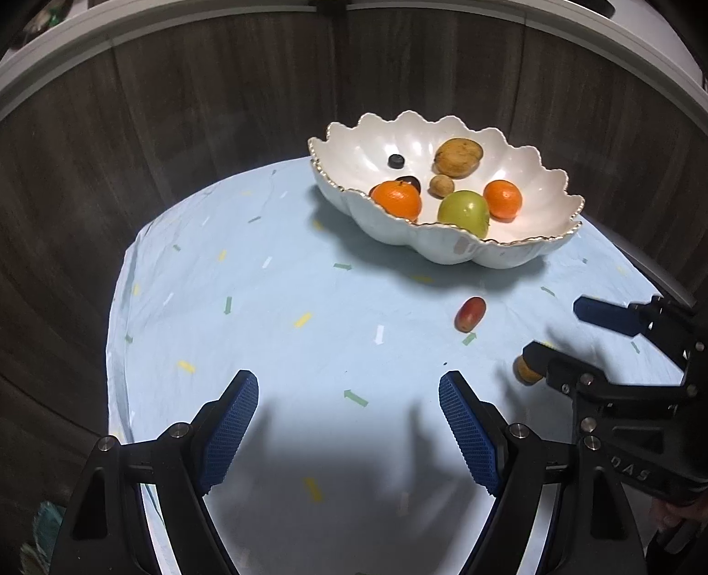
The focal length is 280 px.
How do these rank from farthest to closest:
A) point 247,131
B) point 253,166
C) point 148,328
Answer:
point 253,166 > point 247,131 > point 148,328

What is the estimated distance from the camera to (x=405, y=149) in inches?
13.51

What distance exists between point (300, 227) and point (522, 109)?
43.4 centimetres

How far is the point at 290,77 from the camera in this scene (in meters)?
0.417

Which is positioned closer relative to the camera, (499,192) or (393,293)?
(393,293)

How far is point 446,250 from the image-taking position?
0.581ft

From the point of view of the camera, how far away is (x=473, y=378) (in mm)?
166

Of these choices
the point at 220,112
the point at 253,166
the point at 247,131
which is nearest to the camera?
the point at 220,112

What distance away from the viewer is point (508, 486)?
0.049m

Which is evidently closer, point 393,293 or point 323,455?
point 323,455

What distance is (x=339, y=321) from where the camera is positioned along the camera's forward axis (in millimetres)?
197

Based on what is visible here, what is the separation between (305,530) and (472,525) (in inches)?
3.62

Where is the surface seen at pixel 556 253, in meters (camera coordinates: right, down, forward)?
(0.218, -0.039, 0.245)

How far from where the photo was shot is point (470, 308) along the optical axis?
188 millimetres

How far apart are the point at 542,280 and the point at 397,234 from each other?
0.498 feet

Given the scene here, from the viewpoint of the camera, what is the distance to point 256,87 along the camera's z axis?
0.374 meters

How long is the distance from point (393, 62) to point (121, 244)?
1.881ft

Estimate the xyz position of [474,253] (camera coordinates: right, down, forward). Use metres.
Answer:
(0.081, -0.024, 0.176)

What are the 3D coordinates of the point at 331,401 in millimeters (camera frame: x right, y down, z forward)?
(-14, 68, 158)

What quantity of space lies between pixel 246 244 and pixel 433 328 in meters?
0.183

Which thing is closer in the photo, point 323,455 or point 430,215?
point 323,455

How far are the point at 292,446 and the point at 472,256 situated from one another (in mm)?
169

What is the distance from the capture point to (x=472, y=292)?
0.213m
